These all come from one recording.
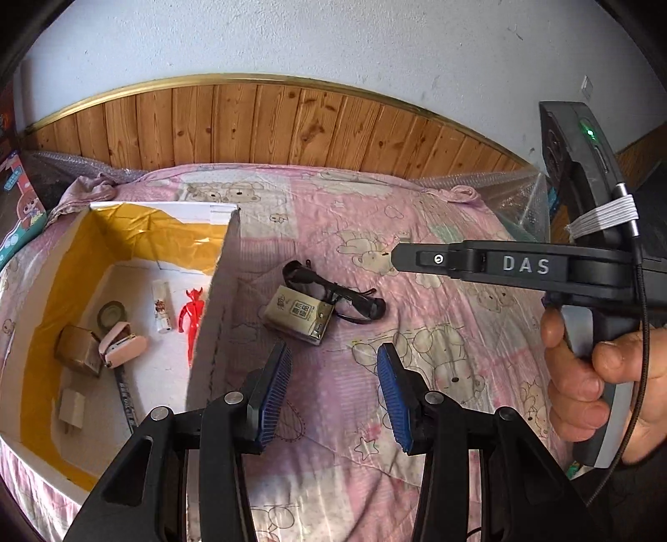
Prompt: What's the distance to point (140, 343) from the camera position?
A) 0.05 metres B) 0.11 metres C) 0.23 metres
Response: C) 0.23 metres

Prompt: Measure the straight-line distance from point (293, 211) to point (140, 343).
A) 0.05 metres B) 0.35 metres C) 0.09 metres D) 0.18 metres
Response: B) 0.35 metres

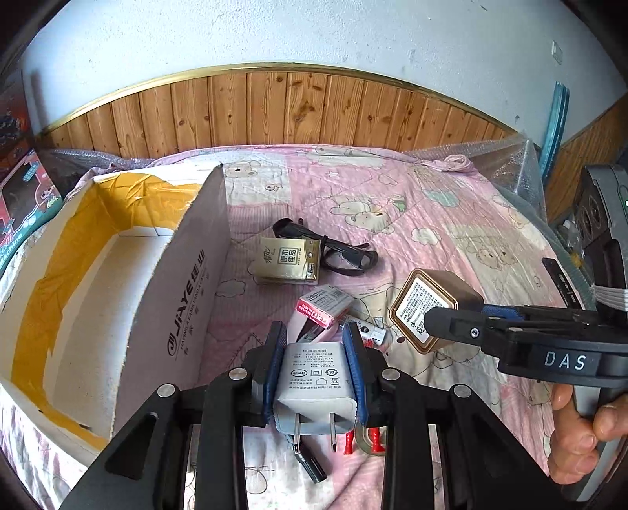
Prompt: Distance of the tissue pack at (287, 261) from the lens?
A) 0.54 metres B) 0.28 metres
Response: B) 0.28 metres

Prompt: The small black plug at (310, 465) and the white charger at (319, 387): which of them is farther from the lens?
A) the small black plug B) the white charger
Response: A) the small black plug

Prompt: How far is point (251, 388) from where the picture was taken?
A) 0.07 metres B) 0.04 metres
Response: A) 0.07 metres

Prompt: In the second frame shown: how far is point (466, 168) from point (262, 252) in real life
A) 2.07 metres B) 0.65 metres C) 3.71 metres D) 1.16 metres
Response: B) 0.65 metres

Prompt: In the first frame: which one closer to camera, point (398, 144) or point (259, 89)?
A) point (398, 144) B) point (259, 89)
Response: B) point (259, 89)

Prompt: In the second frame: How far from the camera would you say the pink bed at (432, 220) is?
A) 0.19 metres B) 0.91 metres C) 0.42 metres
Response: C) 0.42 metres

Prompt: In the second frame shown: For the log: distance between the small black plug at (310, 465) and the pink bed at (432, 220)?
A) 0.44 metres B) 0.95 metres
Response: A) 0.44 metres

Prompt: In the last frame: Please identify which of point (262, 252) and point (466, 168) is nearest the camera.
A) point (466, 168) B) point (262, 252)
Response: B) point (262, 252)

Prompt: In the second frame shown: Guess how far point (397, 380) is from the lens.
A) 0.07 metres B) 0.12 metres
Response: A) 0.07 metres

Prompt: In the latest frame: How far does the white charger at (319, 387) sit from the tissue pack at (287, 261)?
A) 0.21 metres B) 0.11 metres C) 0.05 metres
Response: A) 0.21 metres

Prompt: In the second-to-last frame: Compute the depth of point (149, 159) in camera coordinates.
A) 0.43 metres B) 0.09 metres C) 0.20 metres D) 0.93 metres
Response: A) 0.43 metres

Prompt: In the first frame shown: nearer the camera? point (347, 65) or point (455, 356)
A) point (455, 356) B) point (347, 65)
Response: A) point (455, 356)

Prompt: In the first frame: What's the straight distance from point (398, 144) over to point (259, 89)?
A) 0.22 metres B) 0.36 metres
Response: B) 0.36 metres

